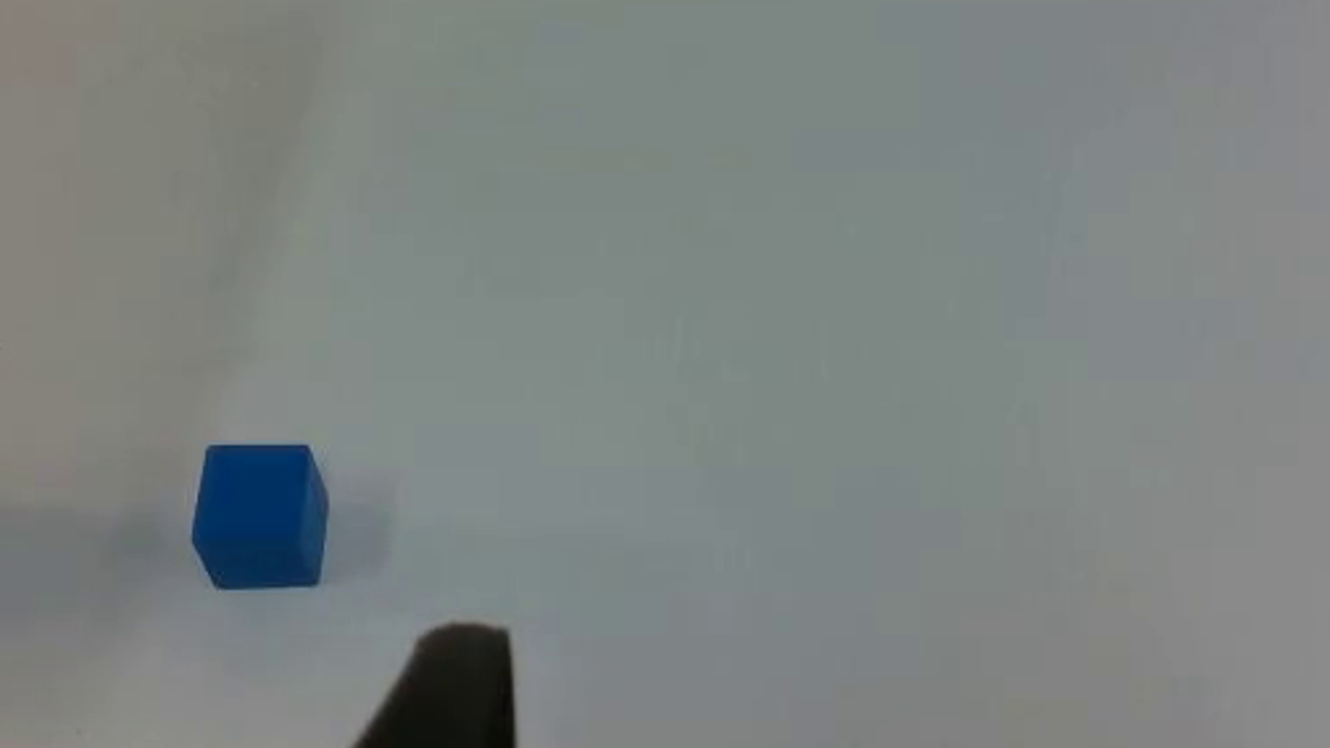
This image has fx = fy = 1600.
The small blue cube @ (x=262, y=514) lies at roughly 15.3 inches from the camera.
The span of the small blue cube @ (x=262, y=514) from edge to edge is 1.3 inches.
